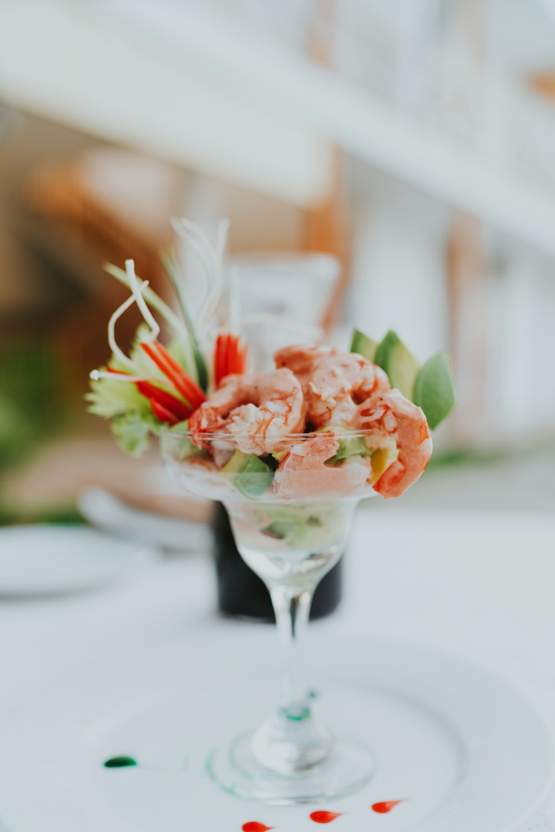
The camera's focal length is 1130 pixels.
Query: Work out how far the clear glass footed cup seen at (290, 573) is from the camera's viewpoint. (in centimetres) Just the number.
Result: 53.7
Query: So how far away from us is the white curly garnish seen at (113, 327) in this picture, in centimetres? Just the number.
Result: 50.9
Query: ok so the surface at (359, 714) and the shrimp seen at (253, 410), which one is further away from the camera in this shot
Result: surface at (359, 714)
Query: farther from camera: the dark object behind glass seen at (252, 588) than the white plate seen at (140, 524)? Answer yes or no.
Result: no
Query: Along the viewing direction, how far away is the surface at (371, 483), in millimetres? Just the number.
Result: 486
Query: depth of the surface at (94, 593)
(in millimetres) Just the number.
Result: 732
